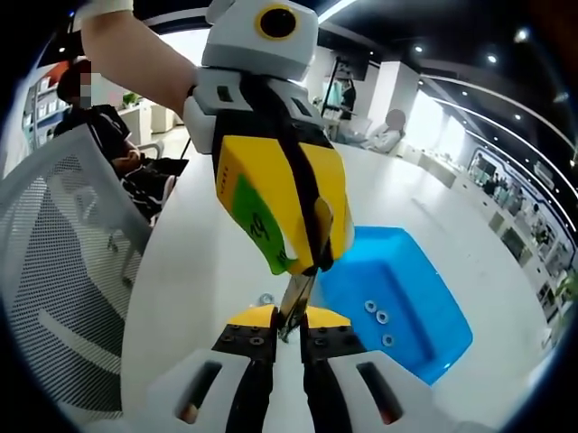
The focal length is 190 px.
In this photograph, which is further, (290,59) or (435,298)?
(435,298)

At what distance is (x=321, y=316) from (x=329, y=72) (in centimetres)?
211.9

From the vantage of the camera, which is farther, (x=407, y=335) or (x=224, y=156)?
(x=407, y=335)

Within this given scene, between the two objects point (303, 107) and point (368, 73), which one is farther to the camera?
point (368, 73)

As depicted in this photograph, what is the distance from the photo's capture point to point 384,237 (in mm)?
204

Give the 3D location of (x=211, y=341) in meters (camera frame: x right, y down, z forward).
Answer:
(-0.061, 0.094, 0.119)

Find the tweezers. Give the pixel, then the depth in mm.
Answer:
[297,302], 80 mm

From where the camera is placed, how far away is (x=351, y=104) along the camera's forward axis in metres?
2.156

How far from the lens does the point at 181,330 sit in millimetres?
118

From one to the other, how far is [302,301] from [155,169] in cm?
91.9

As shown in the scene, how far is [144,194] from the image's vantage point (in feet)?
1.827

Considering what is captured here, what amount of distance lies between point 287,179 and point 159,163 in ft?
3.124

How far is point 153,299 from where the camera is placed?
0.131 m

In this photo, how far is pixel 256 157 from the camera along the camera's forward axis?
61 mm

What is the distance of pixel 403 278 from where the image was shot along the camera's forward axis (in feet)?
0.626

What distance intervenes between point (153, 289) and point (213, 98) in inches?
6.56

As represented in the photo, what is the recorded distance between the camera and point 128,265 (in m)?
0.740

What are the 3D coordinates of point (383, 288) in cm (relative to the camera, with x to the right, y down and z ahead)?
(10.6, 7.6, 19.0)
